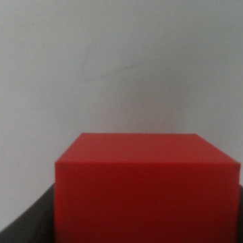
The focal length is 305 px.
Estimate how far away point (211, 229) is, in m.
0.089
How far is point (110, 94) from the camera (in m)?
0.159
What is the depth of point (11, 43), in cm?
15.3
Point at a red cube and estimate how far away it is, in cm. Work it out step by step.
Location: (146, 185)
Edge pixels: (54, 188), (239, 188)
Size in the image = 239 - 54 = 185 px
Real size ≈ 5.4 cm
Distance from the camera = focal length * real size / size in the image = 305 * 5.4 / 185 = 8.9 cm
